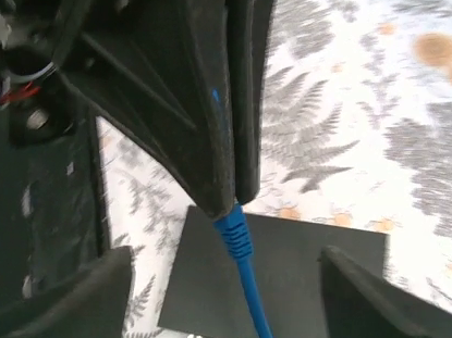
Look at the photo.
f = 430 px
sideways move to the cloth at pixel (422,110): 17 cm to the right
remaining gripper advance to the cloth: 23 cm
